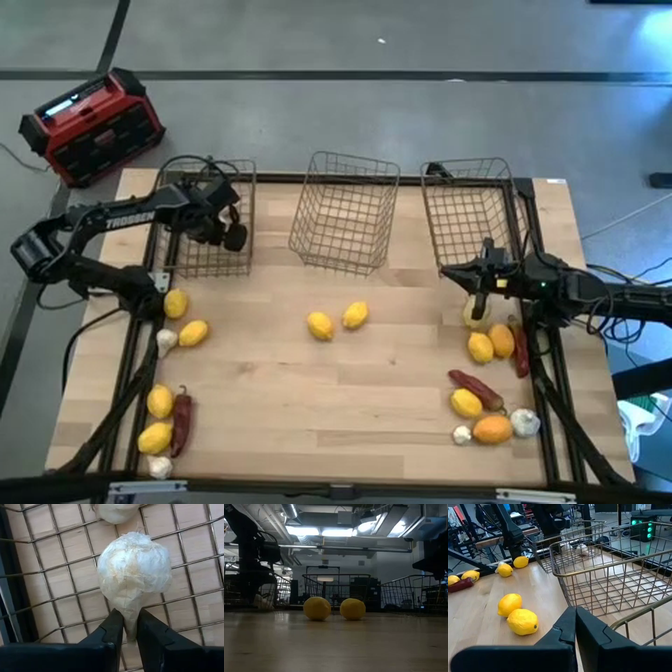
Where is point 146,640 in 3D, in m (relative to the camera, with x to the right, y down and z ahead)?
(0.019, 0.028, 0.081)

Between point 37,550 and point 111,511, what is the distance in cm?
8.7

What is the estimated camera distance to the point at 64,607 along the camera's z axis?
0.162 meters

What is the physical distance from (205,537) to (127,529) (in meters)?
0.074

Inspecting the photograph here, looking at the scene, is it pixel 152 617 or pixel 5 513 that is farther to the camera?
pixel 5 513

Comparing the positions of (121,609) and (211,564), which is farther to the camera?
(211,564)

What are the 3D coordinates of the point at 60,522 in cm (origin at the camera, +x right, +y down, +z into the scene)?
(-5.0, -6.5, 14.9)

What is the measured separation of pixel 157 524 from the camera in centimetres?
14.0

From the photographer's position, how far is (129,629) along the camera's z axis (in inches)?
3.54

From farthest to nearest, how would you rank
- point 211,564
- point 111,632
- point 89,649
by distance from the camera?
point 211,564 > point 111,632 > point 89,649

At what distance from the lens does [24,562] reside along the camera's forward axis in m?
0.155

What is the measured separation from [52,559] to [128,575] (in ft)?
0.351

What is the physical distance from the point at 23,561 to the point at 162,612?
15.1cm

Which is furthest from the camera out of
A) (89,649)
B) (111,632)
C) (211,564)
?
(211,564)

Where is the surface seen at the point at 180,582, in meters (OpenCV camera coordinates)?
(0.068, -0.005, 0.147)

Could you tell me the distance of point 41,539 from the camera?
15.4cm

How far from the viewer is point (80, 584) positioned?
15.7cm

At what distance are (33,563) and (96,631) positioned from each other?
4.82 inches

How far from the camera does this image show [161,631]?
0.069 meters

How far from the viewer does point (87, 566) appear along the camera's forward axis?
0.496ft

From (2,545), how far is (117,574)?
0.122 meters

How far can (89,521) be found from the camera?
14.5cm

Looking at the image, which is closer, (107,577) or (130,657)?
(107,577)
